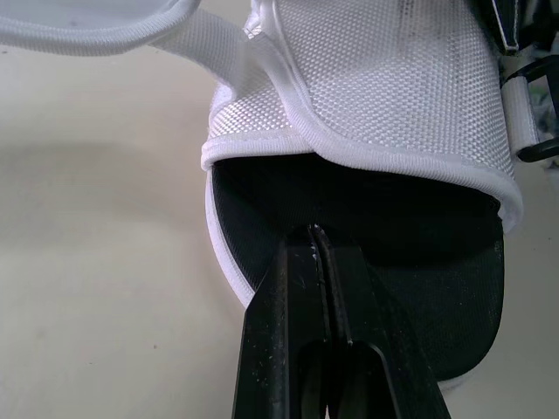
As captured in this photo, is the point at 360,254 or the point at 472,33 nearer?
the point at 360,254

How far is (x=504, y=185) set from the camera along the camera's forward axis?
0.299ft

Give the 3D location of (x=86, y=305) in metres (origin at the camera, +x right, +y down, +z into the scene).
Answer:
(-0.058, 0.029, 0.101)

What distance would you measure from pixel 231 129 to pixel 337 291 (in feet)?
0.185

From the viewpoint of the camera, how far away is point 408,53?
9.4 cm

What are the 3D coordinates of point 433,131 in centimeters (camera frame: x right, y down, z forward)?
(3.9, -2.0, 8.7)

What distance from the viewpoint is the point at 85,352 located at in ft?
0.312

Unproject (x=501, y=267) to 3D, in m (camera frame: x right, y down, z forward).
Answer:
(0.067, 0.018, 0.104)

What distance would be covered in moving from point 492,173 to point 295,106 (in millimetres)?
54

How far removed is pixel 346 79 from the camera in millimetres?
92

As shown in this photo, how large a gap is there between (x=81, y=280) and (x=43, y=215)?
0.092 ft

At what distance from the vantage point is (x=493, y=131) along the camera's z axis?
9.3 centimetres

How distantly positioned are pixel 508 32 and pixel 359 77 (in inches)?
2.01

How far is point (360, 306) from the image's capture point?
61 mm

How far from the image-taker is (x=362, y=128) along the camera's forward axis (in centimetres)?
8.6

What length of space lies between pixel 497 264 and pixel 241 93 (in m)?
0.092

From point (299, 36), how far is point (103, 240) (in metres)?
0.088

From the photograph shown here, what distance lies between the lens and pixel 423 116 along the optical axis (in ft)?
0.289

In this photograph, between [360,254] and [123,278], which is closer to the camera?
[360,254]

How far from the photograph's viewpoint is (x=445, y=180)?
86 mm
